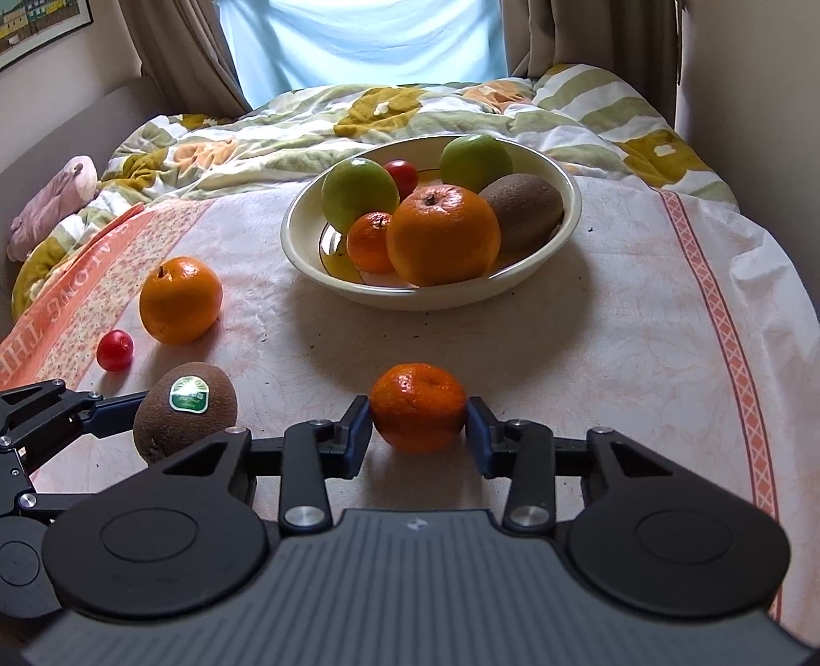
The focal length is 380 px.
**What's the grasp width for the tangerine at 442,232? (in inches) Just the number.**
2.2

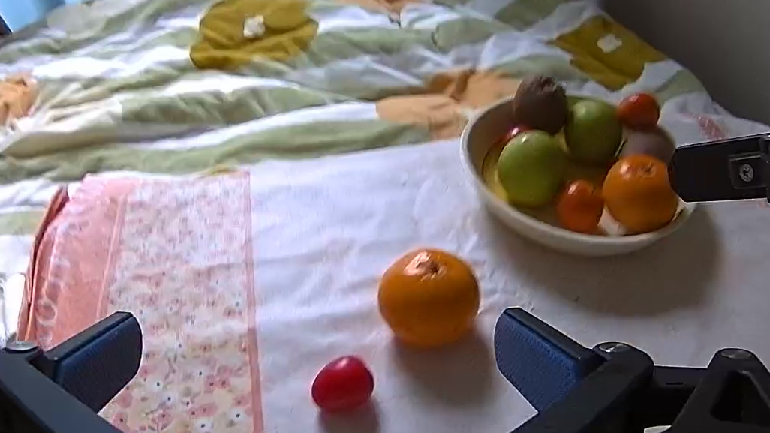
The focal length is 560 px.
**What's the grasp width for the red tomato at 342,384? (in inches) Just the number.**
1.4

